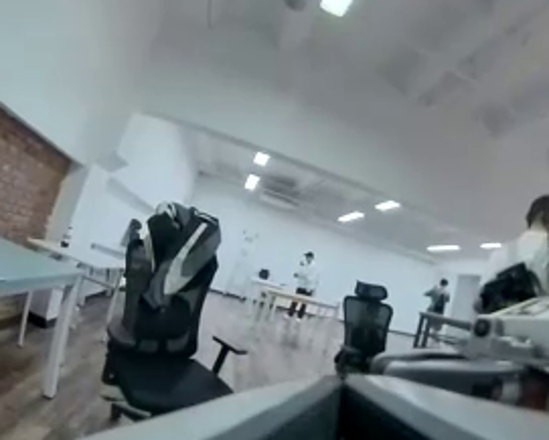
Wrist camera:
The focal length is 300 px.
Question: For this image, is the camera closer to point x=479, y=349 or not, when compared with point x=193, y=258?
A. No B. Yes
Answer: B. Yes

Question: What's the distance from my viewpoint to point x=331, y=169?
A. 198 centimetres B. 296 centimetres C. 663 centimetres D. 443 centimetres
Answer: B. 296 centimetres

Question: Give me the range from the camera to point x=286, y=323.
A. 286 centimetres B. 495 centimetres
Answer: B. 495 centimetres

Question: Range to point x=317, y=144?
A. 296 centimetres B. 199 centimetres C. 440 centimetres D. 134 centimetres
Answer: A. 296 centimetres

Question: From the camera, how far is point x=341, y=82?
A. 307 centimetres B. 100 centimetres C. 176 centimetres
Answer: A. 307 centimetres

